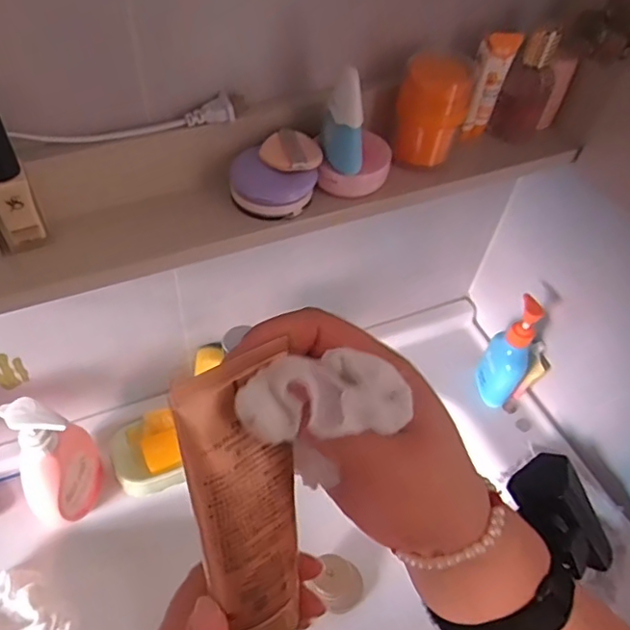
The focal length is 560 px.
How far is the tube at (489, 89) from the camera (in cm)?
52.9
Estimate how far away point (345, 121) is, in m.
0.44
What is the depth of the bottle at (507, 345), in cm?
75.0
